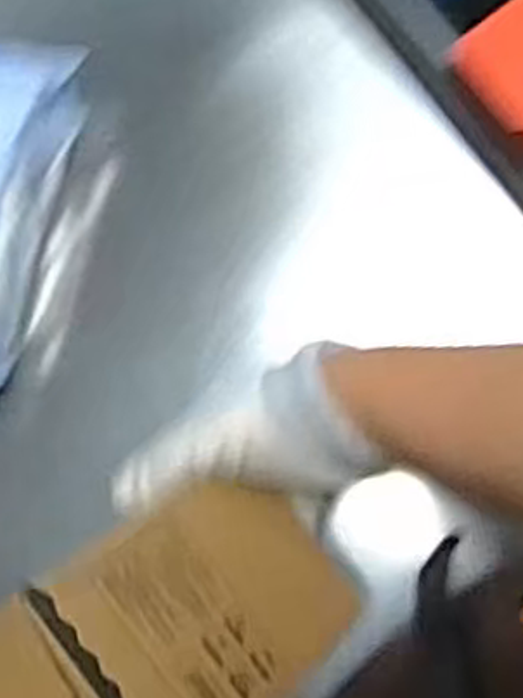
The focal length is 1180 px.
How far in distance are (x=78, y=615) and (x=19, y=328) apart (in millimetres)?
270

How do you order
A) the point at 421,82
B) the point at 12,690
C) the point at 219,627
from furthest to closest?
the point at 421,82 > the point at 219,627 > the point at 12,690

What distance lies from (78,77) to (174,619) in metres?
0.335

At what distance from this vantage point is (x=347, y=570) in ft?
2.147

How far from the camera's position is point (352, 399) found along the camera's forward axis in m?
0.501

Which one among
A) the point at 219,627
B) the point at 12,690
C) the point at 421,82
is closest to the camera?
the point at 12,690

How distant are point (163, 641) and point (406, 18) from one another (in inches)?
16.20

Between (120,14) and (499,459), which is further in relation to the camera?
(120,14)

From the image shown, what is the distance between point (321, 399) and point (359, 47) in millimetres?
274

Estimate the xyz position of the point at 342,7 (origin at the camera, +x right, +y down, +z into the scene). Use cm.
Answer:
(4.9, -20.6, 70.7)

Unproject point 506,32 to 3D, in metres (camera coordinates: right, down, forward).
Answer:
(0.131, -0.170, 0.623)

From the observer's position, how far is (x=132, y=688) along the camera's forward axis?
1.476 feet

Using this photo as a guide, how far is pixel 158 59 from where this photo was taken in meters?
0.724

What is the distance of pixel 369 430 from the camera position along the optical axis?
1.648ft

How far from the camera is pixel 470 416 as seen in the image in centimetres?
46.0

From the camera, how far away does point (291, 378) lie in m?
0.523

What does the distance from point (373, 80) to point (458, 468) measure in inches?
12.19

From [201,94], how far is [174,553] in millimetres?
327

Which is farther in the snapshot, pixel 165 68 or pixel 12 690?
pixel 165 68

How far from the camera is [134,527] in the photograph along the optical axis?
49.8cm

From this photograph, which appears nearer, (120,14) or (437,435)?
(437,435)

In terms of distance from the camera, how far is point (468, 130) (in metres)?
0.689

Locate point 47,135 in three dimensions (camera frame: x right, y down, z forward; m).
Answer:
(-0.119, -0.119, 0.666)
